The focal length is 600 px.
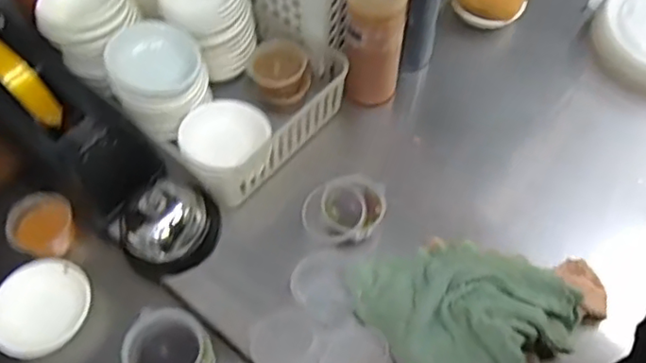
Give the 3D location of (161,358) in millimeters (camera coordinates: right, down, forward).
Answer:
(-105, 116, 392)

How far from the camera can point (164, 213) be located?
0.481 meters

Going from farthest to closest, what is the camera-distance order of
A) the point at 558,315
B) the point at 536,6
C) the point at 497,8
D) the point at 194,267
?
the point at 536,6, the point at 497,8, the point at 194,267, the point at 558,315

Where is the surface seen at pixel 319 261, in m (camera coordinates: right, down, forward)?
(-0.003, 0.064, 0.480)

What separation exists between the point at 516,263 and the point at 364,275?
0.382 ft

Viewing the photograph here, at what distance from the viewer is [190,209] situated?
48.5 cm

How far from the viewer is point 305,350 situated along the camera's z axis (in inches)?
17.66

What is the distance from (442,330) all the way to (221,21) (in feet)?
1.025

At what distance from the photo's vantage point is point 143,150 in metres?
0.495

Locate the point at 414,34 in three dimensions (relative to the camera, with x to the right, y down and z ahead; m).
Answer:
(0.086, -0.138, 0.565)

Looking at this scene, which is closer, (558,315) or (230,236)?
(558,315)

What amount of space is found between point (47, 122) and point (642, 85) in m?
0.535

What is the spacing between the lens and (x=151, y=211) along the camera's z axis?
1.570ft

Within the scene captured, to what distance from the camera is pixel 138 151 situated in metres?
0.494

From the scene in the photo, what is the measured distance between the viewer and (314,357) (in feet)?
1.460

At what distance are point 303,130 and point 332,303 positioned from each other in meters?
0.153

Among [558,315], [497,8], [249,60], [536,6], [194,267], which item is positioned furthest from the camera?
[536,6]

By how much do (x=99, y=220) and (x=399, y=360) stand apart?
27.3 centimetres

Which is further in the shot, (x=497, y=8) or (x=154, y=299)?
(x=497, y=8)

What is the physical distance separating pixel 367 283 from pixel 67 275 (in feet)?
0.778

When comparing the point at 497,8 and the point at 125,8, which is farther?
the point at 497,8

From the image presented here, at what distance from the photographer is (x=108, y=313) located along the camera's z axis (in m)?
0.489

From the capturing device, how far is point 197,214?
491 millimetres
